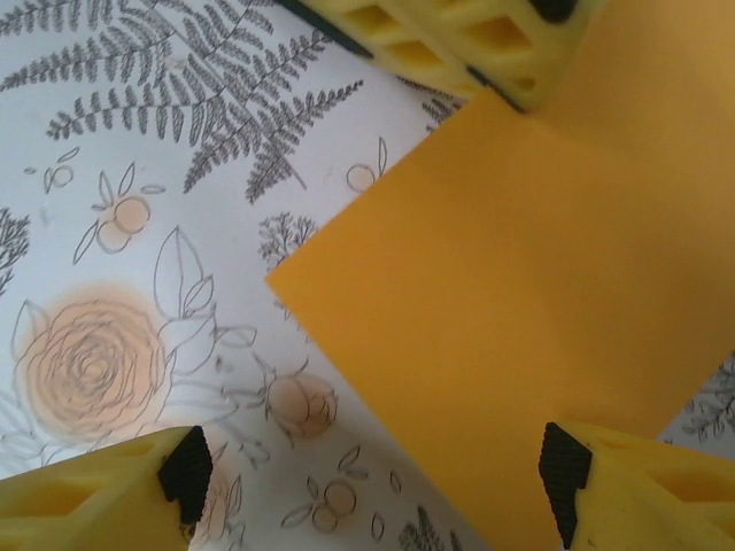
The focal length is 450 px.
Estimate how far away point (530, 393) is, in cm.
10.1
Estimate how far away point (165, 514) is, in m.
0.076
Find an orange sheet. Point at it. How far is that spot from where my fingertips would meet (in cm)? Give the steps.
Where the fingertips would meet: at (376, 445), depth ≈ 9.3 cm
Orange sheet: at (534, 274), depth ≈ 10.1 cm
Forward = object depth − fingertip depth = 10.1 − 9.3 = 0.8 cm
Right of the fingertips ≈ 3.6 cm
Down from the fingertips ≈ -3.6 cm
Total distance = √(forward² + right² + down²) = √(0.8² + 3.6² + (-3.6)²) = 5.2 cm
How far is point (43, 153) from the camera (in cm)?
13.1
